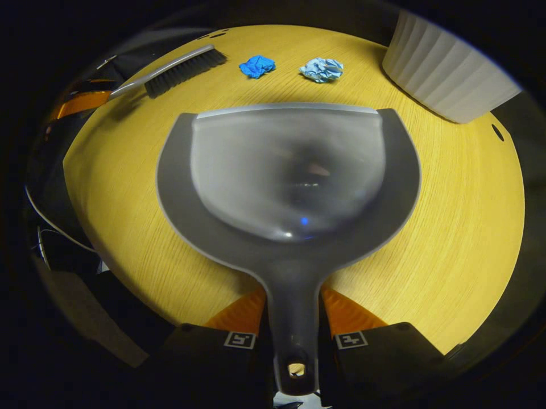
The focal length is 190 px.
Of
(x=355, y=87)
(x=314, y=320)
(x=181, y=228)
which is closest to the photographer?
(x=314, y=320)

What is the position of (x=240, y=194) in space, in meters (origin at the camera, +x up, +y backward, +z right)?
(0.010, -0.158, -0.029)

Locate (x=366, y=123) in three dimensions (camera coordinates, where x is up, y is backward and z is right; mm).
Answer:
(96, -152, 93)

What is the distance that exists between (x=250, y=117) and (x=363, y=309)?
8.18 inches

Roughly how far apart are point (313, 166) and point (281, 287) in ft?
0.375

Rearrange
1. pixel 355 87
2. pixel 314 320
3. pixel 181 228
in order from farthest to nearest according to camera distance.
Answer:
1. pixel 355 87
2. pixel 181 228
3. pixel 314 320

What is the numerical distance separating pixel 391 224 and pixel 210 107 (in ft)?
0.769

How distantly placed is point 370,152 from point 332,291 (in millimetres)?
145

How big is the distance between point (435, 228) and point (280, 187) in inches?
6.60

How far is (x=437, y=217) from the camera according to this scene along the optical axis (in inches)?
5.19

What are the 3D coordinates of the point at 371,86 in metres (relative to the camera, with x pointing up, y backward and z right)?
(0.189, -0.172, 0.128)

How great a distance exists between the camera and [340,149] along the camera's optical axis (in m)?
0.154

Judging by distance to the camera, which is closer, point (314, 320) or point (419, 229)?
point (314, 320)

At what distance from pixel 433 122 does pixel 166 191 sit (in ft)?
1.080

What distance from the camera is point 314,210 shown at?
149mm

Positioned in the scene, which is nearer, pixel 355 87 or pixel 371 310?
pixel 371 310

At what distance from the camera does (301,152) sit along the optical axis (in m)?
0.157

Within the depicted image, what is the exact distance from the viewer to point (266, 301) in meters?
0.109

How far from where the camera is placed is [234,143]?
0.165 meters

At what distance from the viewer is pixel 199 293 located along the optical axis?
5.67 inches

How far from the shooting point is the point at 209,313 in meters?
0.139

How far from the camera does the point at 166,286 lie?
0.486ft
